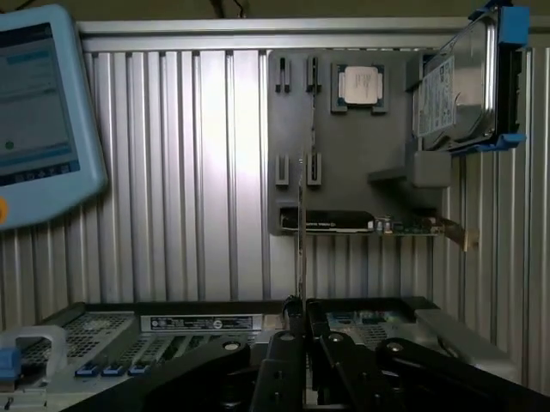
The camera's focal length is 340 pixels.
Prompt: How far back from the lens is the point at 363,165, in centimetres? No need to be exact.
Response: 40 centimetres or so.

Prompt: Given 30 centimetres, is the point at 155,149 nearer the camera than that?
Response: No.

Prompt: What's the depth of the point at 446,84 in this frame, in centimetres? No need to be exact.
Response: 31 centimetres.

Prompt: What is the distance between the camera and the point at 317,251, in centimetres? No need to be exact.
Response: I'd say 41 centimetres.

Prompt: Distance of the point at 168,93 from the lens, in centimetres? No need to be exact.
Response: Roughly 40 centimetres from the viewpoint.

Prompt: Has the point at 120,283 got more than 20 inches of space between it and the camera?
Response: No.

